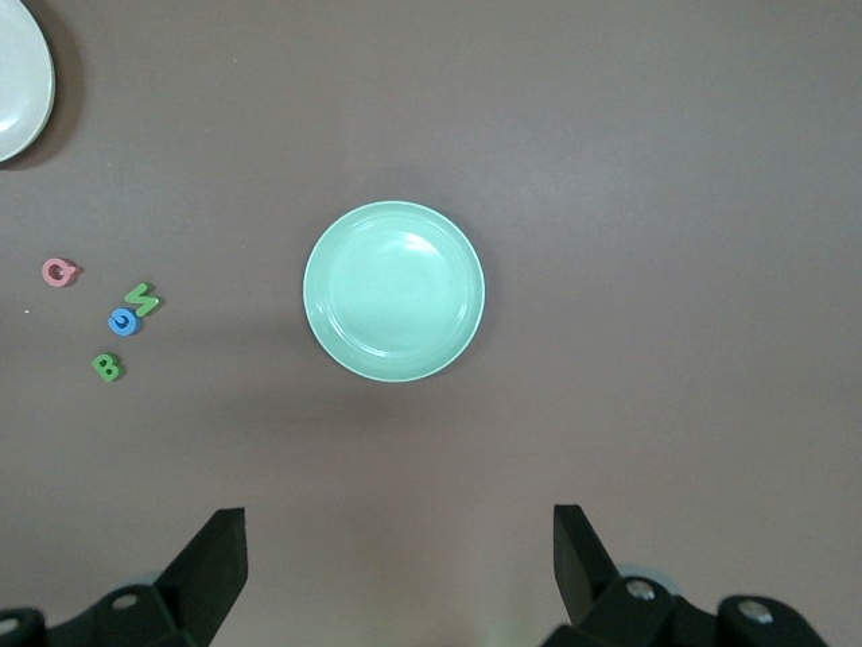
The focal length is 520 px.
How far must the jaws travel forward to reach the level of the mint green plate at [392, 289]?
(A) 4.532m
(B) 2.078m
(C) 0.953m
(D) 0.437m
D

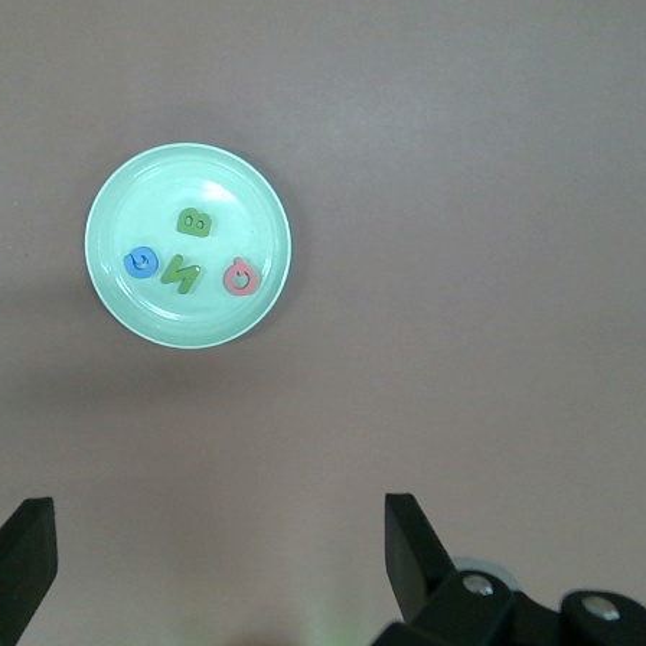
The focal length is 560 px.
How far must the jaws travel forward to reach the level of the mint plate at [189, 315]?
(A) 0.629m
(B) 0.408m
B

